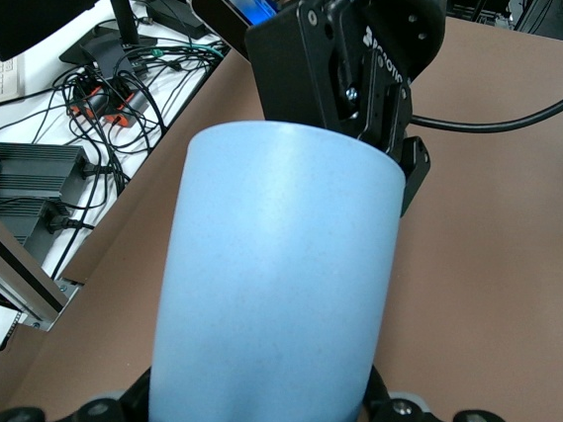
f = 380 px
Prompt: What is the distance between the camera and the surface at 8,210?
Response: The surface at 8,210 sits about 56.8 cm away.

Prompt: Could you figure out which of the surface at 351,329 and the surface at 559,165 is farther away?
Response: I'd go with the surface at 559,165.

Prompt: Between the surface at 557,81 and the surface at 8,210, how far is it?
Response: 107.1 cm or so.

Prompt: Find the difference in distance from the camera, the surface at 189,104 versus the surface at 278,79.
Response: Something like 59.8 cm.

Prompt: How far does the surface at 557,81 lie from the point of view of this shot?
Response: It's about 82.0 cm away.

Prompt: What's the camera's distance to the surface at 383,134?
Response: I'd say 19.5 cm.

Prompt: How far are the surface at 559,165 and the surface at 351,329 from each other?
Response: My estimate is 80.1 cm.

